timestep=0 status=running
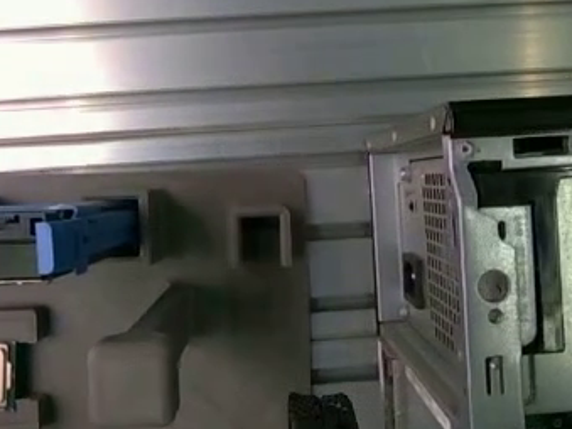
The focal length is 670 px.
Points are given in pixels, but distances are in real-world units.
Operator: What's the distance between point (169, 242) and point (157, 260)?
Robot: 2.1 centimeters
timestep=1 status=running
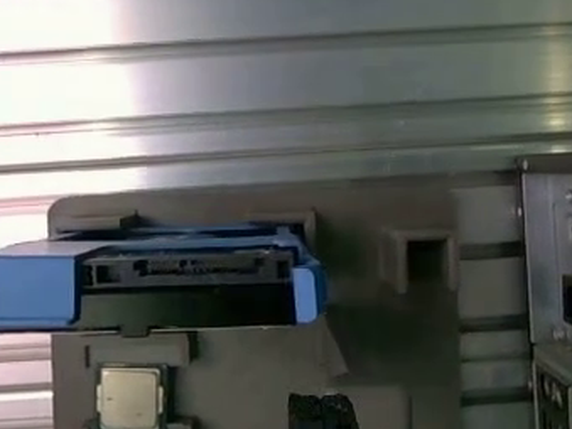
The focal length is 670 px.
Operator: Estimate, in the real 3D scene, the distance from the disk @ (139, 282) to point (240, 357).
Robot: 16.4 centimeters
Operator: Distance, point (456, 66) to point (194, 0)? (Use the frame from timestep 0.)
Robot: 15.2 centimeters
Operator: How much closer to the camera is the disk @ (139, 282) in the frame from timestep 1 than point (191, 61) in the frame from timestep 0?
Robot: 15.8 centimeters
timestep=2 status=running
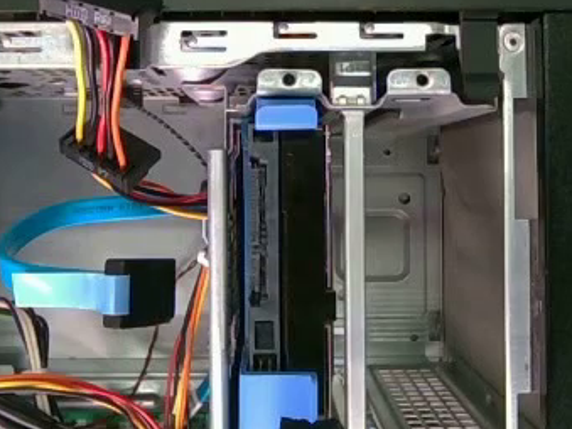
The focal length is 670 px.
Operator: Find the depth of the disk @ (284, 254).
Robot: 18.6 centimeters
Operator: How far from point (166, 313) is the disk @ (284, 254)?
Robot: 4.9 centimeters
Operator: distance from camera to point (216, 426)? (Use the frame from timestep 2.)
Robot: 19.2 centimeters
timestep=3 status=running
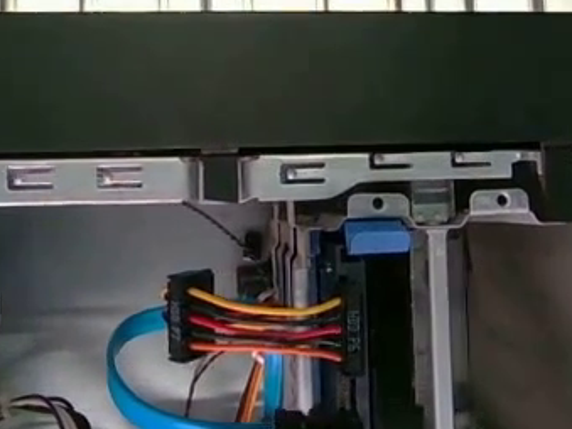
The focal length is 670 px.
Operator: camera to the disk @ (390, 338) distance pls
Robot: 19.2 centimeters
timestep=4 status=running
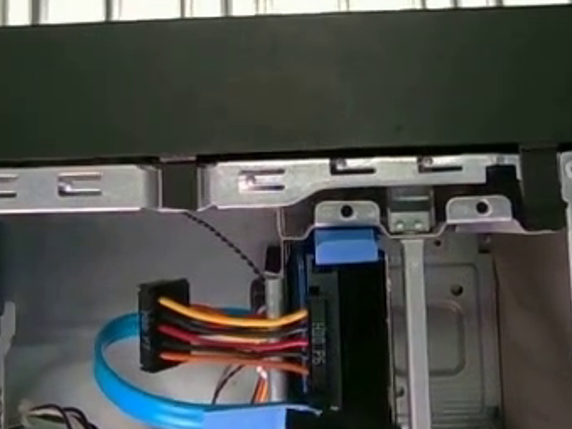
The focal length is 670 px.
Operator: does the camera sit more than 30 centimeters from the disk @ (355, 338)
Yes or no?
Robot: No
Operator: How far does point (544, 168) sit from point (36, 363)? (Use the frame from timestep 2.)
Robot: 20.8 centimeters
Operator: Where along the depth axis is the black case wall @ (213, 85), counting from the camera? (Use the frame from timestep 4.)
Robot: 16.6 centimeters
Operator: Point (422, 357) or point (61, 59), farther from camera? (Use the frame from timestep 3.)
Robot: Point (422, 357)
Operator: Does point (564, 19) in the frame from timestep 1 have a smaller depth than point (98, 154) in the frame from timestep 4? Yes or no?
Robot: No
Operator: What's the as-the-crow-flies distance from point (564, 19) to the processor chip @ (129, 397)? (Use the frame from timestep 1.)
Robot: 31.0 centimeters
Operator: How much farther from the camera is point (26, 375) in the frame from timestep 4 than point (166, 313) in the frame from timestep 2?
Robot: 19.6 centimeters
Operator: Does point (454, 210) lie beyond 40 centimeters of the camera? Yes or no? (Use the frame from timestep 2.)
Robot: No
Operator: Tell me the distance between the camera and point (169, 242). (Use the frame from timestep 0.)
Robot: 36.7 centimeters
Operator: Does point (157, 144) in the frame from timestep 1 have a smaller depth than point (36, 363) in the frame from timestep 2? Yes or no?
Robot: No
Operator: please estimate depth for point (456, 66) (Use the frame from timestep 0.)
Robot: 37.3 centimeters
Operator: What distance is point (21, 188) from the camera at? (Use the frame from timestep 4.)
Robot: 17.1 centimeters
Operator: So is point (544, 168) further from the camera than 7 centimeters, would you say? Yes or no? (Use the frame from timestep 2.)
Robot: Yes
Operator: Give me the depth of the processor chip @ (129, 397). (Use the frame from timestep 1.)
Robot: 35.0 centimeters
